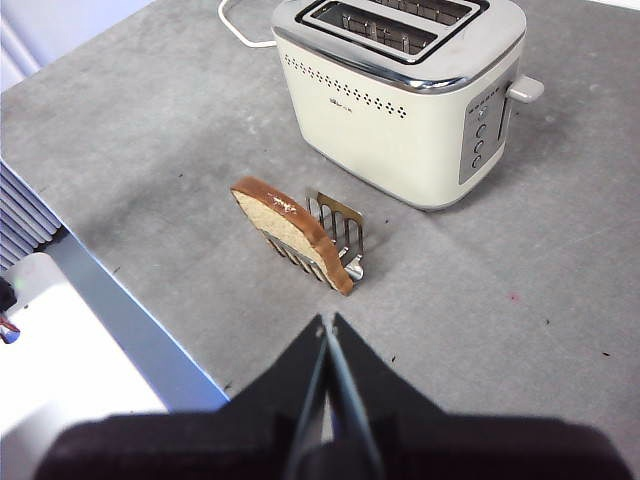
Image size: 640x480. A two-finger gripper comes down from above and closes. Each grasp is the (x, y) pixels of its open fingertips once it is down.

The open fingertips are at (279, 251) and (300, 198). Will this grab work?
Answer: Yes

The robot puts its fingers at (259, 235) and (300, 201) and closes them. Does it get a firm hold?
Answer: Yes

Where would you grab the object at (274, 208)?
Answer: [[265, 246], [299, 193]]

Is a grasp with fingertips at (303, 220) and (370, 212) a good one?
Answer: No

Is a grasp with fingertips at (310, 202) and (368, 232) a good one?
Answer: Yes

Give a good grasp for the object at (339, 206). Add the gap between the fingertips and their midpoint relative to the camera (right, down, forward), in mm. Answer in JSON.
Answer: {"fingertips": [[305, 202], [373, 233]], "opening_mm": 87, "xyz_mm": [11, -22, 474]}

